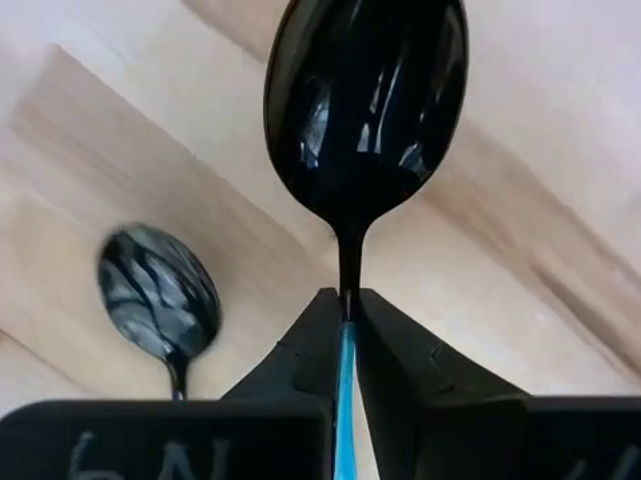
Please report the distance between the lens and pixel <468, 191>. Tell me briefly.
Somewhere near 12 cm.
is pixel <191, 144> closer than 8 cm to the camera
Nope.
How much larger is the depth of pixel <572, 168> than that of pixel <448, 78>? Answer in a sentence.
That's about 3 cm.
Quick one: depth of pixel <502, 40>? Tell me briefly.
Roughly 11 cm from the viewpoint.
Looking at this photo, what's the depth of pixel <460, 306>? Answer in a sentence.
Pixel <460, 306> sits about 13 cm away.
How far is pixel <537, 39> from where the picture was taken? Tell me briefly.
Estimated at 11 cm.
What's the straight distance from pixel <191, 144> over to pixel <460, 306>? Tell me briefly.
roughly 9 cm
